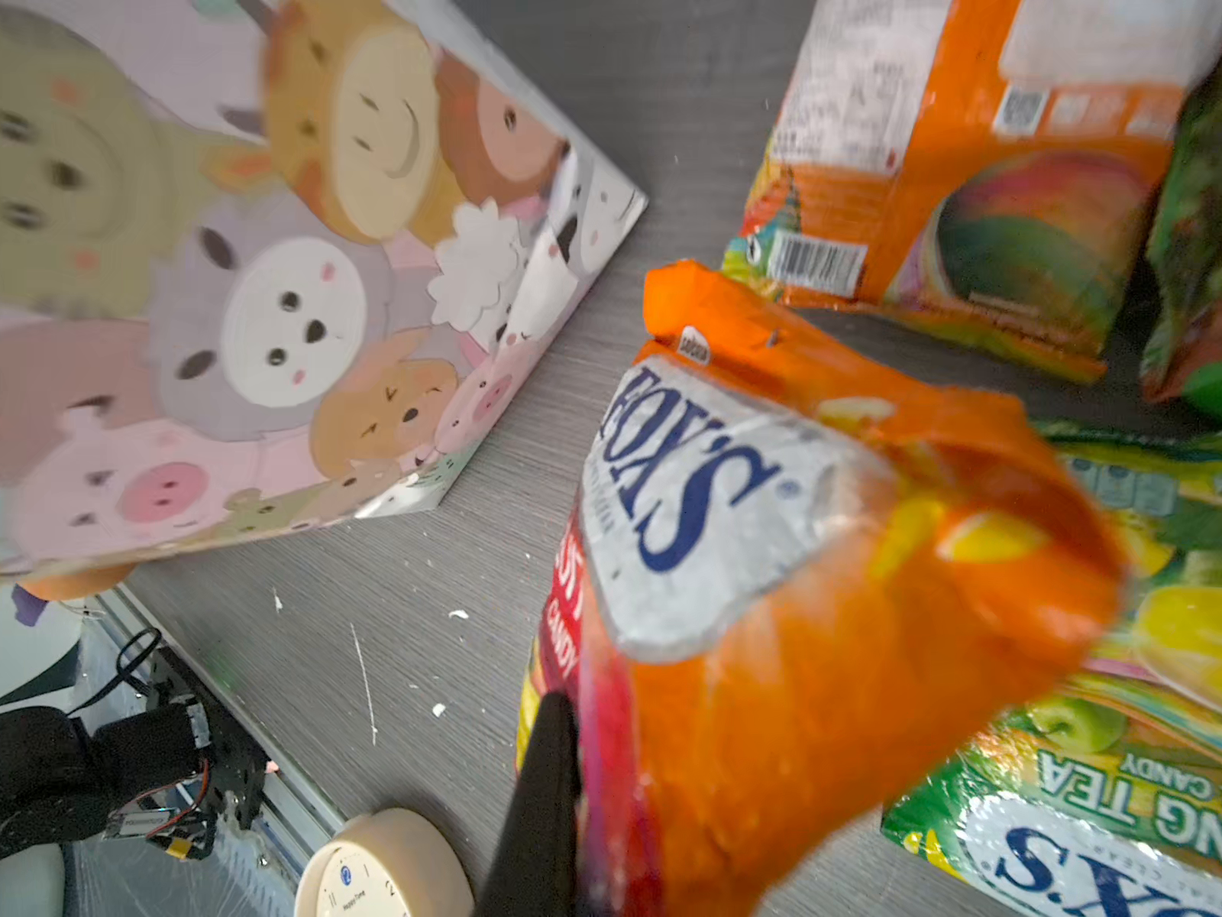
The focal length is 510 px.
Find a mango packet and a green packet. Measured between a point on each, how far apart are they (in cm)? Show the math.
Mango packet: pixel (964, 166), depth ≈ 16.7 cm
Green packet: pixel (1189, 788), depth ≈ 14.0 cm
Gap across the image ≈ 17.9 cm
Depth gap = 16.7 - 14.0 = 2.7 cm
Total distance = sqrt(gap across the image^2 + depth gap^2) = sqrt(17.9^2 + 2.7^2) = 18.1 cm
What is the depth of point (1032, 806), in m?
0.154
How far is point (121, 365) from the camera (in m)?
0.134
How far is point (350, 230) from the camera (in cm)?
15.6
